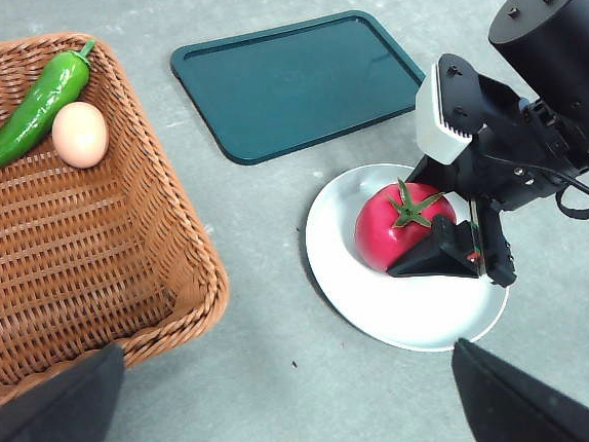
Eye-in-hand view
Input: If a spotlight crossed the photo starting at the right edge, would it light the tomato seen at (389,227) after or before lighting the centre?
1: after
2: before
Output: 2
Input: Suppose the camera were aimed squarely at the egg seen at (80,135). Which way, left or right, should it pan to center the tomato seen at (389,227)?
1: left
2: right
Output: 2
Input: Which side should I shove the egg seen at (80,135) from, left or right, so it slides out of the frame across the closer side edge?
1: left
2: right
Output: 2
